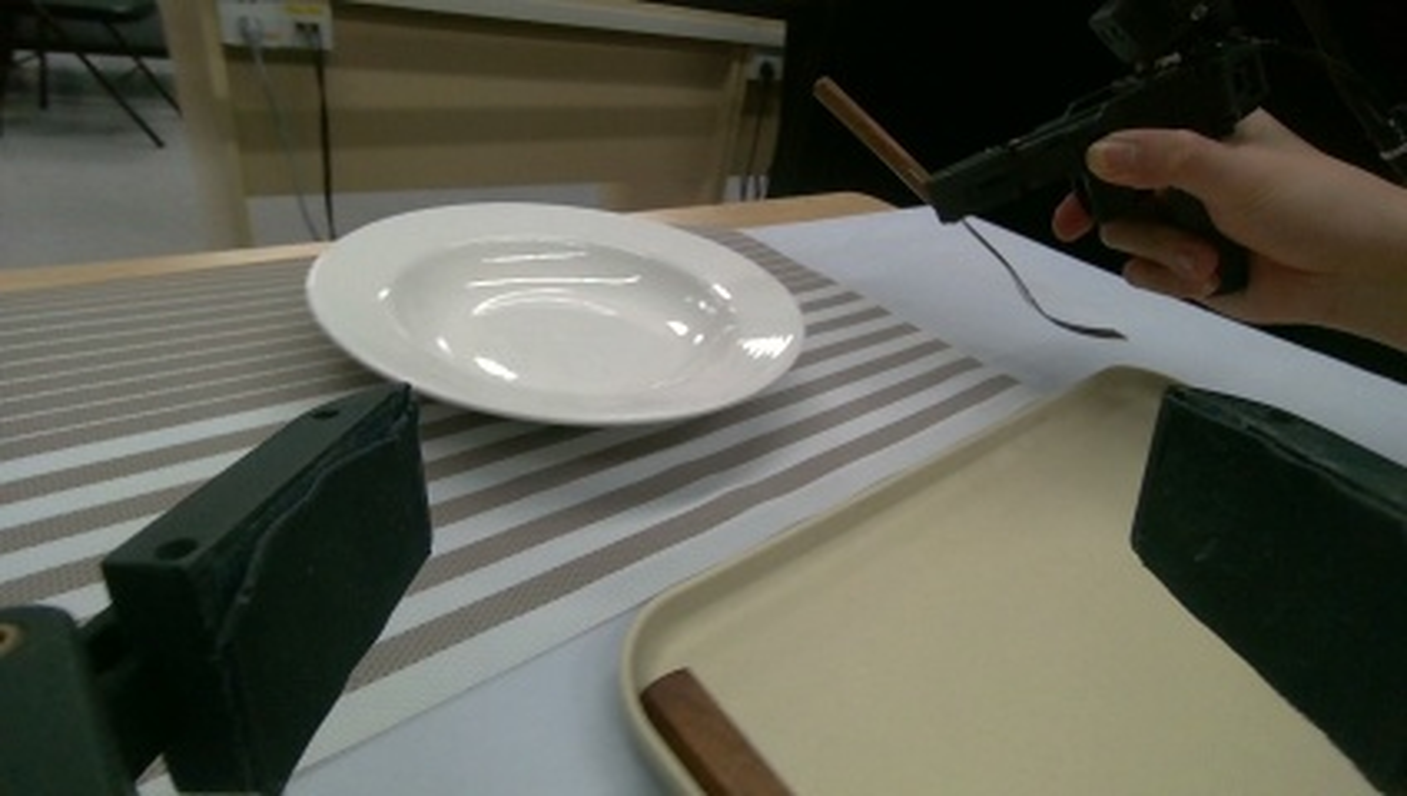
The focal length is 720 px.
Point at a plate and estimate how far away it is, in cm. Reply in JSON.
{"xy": [555, 313], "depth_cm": 36.2}
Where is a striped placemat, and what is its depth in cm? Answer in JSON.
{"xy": [157, 366], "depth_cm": 28.1}
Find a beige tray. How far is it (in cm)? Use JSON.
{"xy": [944, 648], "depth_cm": 22.4}
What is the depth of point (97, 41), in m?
2.678
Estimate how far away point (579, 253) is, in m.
0.391
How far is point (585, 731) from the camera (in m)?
0.183
